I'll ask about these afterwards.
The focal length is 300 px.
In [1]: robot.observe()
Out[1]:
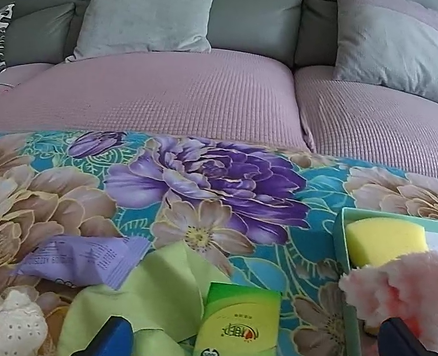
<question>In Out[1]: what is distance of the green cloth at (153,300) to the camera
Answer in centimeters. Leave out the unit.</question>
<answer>17.8</answer>
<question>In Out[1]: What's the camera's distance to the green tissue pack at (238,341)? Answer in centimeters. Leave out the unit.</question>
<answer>14.7</answer>
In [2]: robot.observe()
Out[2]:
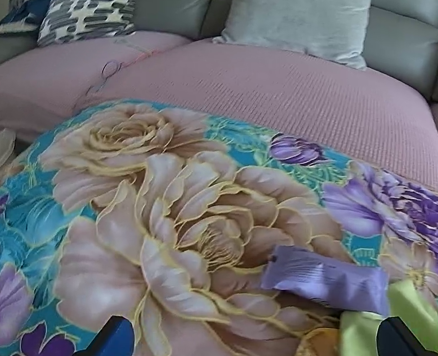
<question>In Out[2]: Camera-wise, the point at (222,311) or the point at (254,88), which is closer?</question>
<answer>point at (222,311)</answer>
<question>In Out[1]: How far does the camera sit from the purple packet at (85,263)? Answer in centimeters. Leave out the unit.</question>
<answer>17.4</answer>
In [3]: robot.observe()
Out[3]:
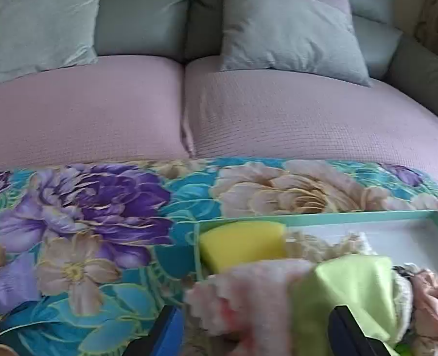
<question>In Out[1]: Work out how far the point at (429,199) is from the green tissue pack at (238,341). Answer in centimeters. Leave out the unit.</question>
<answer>28.9</answer>
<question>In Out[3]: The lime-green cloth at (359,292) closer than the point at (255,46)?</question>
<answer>yes</answer>
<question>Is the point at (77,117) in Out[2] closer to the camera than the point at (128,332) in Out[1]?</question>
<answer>no</answer>
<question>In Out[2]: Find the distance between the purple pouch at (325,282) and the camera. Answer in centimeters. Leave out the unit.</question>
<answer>19.1</answer>
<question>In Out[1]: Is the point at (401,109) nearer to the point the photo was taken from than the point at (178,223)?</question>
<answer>no</answer>
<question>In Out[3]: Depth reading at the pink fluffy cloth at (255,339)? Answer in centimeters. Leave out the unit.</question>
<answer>14.7</answer>
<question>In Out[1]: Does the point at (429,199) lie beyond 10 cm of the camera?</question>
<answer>yes</answer>
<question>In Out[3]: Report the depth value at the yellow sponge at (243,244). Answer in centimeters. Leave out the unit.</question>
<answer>23.2</answer>
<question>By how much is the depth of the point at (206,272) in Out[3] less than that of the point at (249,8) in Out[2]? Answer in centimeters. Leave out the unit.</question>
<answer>51.4</answer>
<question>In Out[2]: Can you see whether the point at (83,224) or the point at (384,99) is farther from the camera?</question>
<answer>point at (384,99)</answer>
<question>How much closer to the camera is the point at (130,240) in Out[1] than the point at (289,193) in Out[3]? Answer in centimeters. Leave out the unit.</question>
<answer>12.7</answer>
